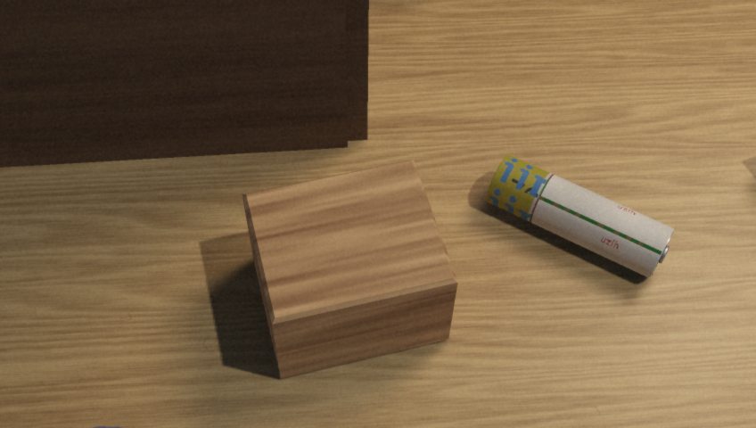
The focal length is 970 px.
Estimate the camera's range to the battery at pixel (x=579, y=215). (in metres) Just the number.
0.369
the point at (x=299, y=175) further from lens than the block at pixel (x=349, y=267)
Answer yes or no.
Yes.
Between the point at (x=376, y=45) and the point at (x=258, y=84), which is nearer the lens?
point at (x=258, y=84)
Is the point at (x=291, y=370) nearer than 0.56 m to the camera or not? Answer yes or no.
Yes.
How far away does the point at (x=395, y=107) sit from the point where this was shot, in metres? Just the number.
0.423
